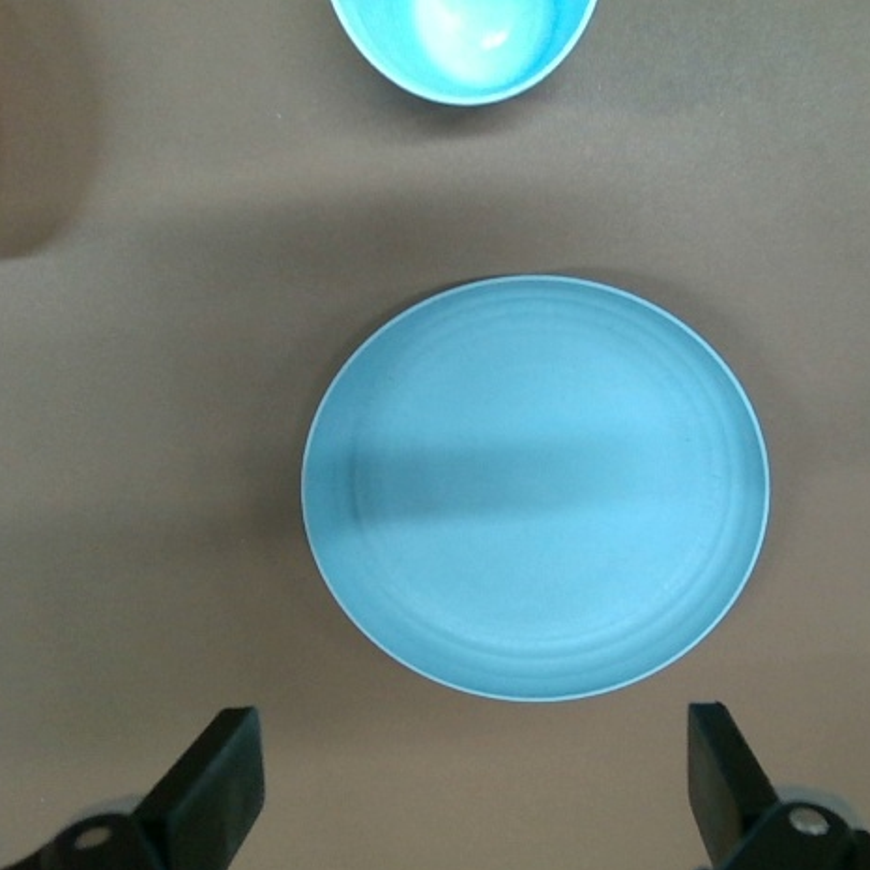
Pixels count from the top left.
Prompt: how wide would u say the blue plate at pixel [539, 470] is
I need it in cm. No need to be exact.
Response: 20 cm

